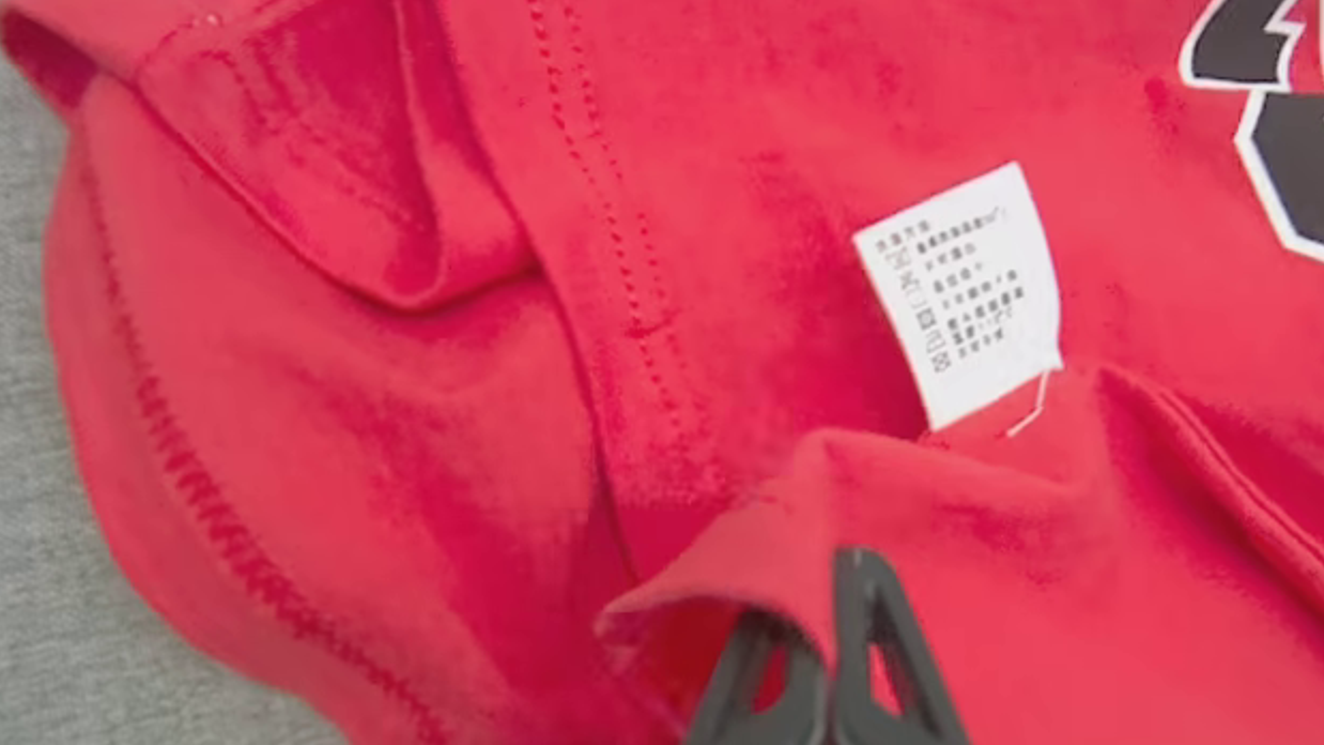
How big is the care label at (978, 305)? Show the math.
Physical size ≈ 3.1 cm
Endpoints: (933, 197), (1013, 389)
Size in pixels = √((1013 − 933)² + (389 − 197)²) = 208 px
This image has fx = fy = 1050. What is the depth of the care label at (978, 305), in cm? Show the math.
Depth = focal length × physical size / size in pixels = 1050 × 3.1 / 208 = 15.6 cm
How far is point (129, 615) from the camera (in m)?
0.13
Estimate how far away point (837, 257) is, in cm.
16.3
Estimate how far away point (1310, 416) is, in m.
0.18
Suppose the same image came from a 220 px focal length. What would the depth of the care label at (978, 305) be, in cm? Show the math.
Depth = focal length × physical size / size in pixels = 220 × 3.1 / 208 = 3.3 cm
